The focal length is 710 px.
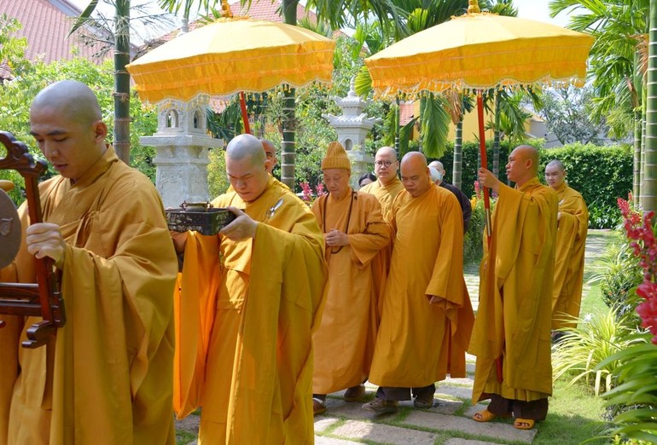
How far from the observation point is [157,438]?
289 cm

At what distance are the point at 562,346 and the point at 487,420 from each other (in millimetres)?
2070

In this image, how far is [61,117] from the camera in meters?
2.56

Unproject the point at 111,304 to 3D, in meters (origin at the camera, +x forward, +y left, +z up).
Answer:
(2.62, 0.80, -0.30)

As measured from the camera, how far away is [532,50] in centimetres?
515

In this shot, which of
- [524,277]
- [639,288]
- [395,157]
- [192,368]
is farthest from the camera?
[395,157]

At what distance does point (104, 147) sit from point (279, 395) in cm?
169

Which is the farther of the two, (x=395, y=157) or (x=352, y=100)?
(x=352, y=100)

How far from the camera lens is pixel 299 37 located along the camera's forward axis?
5.15 m

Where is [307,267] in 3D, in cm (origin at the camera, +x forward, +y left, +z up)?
(392, 12, -25)

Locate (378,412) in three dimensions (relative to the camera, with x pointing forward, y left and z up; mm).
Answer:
(5652, -397, -1511)

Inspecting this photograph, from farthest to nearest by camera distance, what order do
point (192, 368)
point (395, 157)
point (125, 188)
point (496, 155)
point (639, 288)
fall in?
point (496, 155), point (395, 157), point (192, 368), point (125, 188), point (639, 288)

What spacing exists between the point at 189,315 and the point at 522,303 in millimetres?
2660

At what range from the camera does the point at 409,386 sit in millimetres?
5707

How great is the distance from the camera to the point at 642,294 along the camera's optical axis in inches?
88.8

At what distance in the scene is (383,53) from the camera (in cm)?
570

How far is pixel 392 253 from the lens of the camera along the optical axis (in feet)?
19.7

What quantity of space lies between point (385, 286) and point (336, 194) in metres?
0.88

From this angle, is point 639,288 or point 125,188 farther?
point 125,188

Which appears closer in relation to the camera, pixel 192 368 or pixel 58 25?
pixel 192 368

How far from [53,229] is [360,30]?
42.8ft

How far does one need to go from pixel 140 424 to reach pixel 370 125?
10.0 meters

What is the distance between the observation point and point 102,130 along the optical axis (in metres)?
2.74
